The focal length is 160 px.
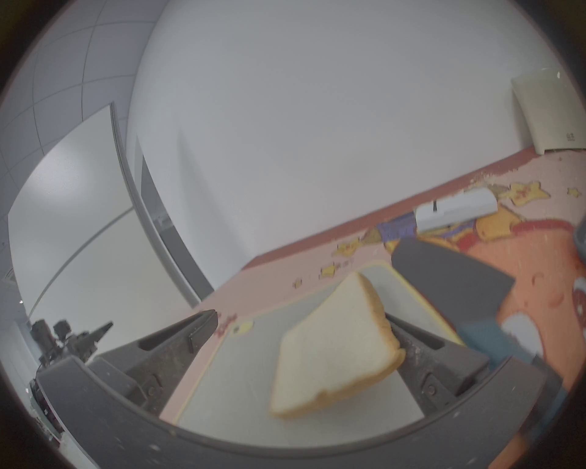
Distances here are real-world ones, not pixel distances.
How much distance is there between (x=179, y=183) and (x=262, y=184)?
2.302 ft

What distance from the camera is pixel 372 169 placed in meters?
0.351

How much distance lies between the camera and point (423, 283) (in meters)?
0.115

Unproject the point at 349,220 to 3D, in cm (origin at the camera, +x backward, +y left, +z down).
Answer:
(-43.9, -16.1, -4.0)

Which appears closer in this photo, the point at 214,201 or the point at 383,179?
the point at 383,179

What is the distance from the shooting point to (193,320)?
0.072 meters

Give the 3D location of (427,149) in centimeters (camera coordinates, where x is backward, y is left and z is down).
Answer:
(-26.4, -30.5, -19.1)

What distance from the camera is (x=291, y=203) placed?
1.684ft

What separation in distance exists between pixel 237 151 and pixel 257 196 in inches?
7.38

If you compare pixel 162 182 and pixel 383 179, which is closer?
pixel 383 179

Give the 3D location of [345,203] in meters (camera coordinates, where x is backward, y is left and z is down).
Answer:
(-0.423, -0.148, -0.086)

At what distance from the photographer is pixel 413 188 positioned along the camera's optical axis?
31.7 cm

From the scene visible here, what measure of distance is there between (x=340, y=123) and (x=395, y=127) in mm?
132

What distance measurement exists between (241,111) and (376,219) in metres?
0.545

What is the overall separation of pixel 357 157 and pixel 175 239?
275.0 centimetres

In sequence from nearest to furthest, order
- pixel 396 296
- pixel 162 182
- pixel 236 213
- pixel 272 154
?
pixel 396 296, pixel 272 154, pixel 236 213, pixel 162 182

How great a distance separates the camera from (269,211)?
575 millimetres

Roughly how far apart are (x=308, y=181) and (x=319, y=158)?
0.248ft

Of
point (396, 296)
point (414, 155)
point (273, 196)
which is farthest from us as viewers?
point (273, 196)

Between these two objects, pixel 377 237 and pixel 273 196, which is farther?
pixel 273 196

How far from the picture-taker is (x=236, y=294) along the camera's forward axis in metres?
0.383

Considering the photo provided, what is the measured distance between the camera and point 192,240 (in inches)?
42.94

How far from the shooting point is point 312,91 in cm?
32.6
